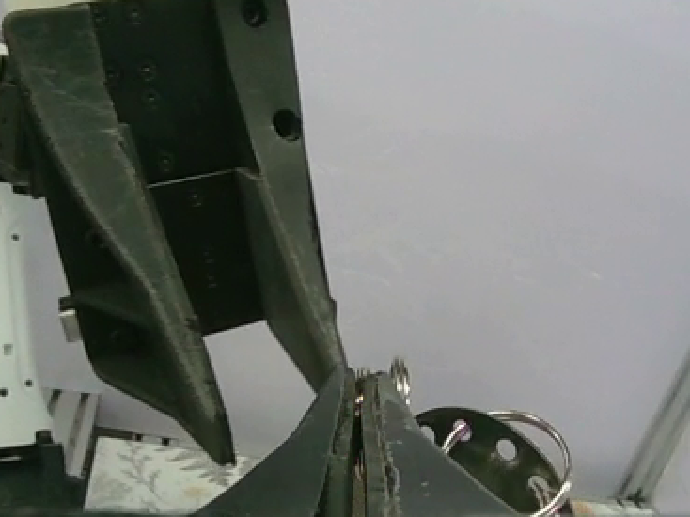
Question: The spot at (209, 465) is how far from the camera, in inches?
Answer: 30.3 in

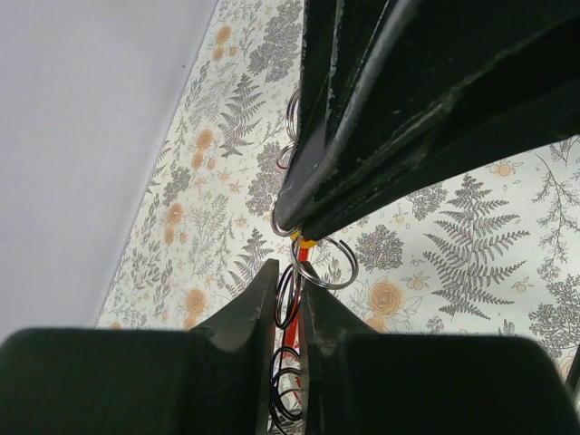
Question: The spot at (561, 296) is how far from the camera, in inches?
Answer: 13.0 in

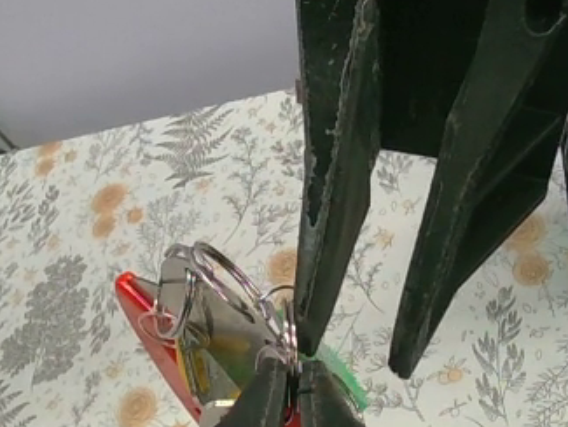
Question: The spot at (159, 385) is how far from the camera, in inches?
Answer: 23.0 in

